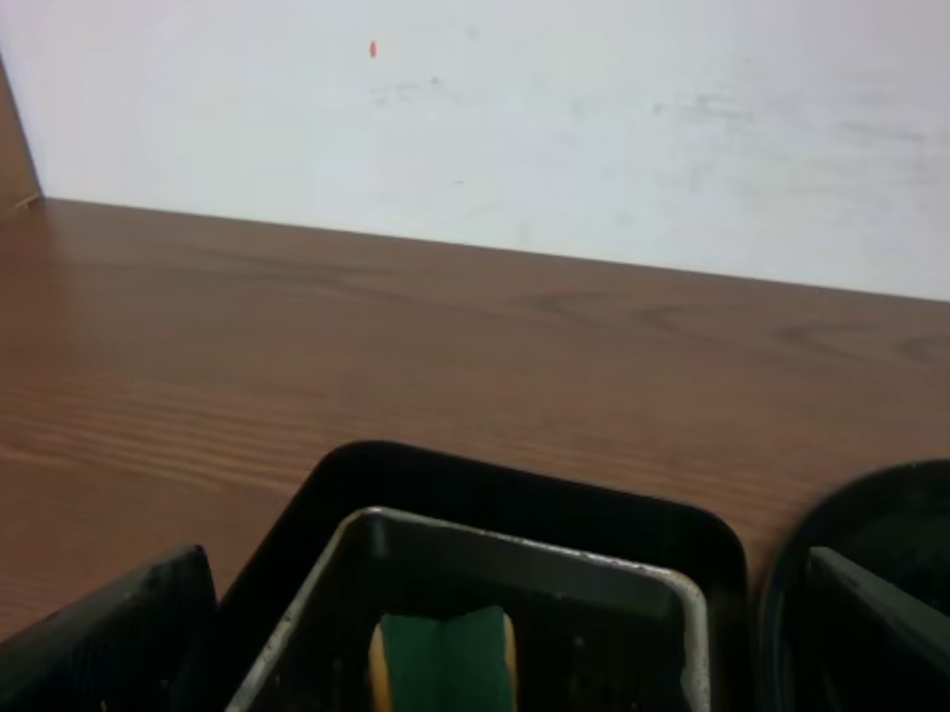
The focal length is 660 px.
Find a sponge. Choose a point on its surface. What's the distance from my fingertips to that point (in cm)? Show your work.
Where the fingertips would meet: pixel (496, 582), depth ≈ 9.5 cm
Sponge: pixel (441, 662), depth ≈ 22.9 cm
Forward = object depth − fingertip depth = 22.9 − 9.5 = 13.4 cm
Right of the fingertips ≈ -2.1 cm
Down from the fingertips ≈ 7.6 cm
Total distance = √(forward² + right² + down²) = √(13.4² + (-2.1)² + 7.6²) = 15.5 cm
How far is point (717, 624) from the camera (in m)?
0.274
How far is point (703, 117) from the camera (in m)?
0.542
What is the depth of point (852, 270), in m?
0.593
